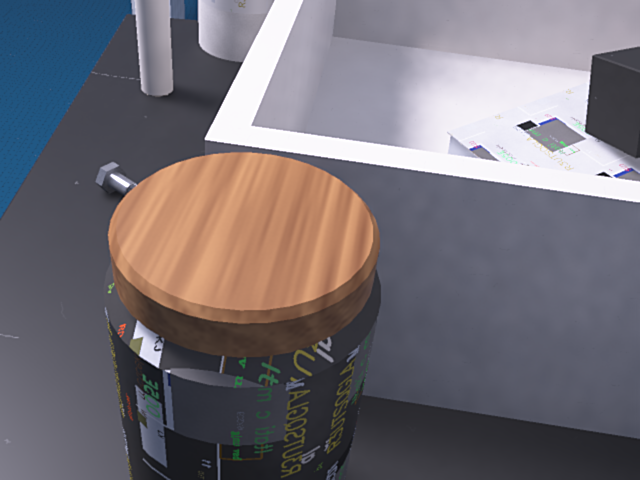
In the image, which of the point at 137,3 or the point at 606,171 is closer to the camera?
the point at 606,171

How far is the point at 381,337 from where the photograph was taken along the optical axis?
0.28 metres

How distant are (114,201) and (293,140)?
0.640ft

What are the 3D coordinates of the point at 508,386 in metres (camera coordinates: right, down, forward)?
(0.080, 0.062, 0.292)

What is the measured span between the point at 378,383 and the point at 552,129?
0.765ft

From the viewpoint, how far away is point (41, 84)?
2.33m

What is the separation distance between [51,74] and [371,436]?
2394 mm

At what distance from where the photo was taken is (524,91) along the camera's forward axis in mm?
558

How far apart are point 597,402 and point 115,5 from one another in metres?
2.99

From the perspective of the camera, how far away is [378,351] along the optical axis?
11.38 inches

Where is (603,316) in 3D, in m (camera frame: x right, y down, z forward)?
(0.108, 0.029, 0.262)

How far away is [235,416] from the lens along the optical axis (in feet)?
0.54

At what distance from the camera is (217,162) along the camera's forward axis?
194 millimetres

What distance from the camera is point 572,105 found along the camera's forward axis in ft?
1.53

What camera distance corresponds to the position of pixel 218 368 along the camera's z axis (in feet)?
0.52

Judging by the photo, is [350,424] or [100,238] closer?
[350,424]

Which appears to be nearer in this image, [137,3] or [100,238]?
[100,238]
